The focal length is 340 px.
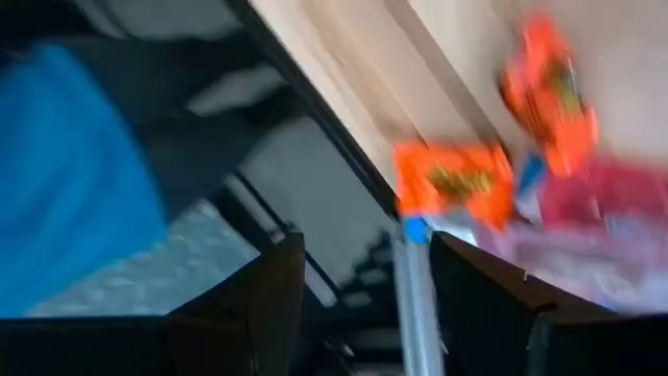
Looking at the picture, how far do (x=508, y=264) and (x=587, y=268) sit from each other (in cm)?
15.6

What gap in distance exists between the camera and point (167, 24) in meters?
1.593

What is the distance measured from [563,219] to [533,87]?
78 mm

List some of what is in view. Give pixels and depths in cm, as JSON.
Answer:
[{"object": "blurred orange wrapper", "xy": [451, 186], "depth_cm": 21.7}]

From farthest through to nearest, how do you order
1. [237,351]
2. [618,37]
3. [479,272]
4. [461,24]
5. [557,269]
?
1. [557,269]
2. [461,24]
3. [618,37]
4. [479,272]
5. [237,351]

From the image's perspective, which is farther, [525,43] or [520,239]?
[520,239]

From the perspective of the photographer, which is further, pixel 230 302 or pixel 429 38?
pixel 429 38

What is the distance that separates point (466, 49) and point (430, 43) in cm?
2.1

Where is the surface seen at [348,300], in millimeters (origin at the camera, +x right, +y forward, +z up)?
(10, 440, -144)

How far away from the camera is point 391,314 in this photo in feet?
1.180

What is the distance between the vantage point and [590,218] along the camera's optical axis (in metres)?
0.183

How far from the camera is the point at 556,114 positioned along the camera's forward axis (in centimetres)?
16.5

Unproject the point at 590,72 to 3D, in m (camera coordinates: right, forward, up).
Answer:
(0.124, 0.167, 0.058)

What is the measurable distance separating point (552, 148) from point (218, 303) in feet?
0.575

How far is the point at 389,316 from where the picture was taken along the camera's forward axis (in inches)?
14.21

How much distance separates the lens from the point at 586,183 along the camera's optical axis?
0.584 ft

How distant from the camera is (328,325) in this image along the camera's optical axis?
43.3 centimetres

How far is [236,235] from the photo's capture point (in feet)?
6.021
